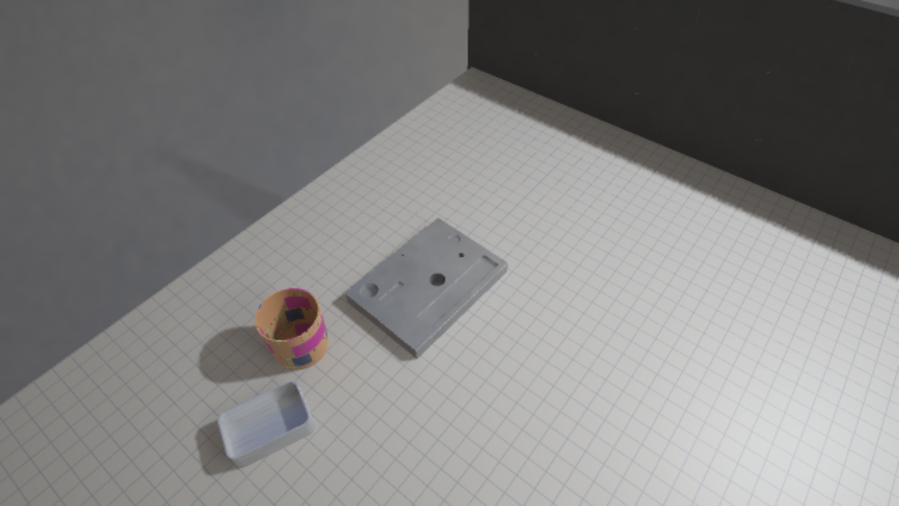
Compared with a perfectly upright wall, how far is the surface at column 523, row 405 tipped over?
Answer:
90 degrees
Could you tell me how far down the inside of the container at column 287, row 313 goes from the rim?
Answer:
7.6 cm
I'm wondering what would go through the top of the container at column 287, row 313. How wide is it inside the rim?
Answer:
7.5 cm
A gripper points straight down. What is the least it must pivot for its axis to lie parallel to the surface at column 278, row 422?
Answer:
90 degrees
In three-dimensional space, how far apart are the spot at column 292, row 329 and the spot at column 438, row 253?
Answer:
23.2 cm
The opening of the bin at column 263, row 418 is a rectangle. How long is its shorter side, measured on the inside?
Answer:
5.8 cm
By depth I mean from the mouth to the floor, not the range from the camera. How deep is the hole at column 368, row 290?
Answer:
1.1 cm
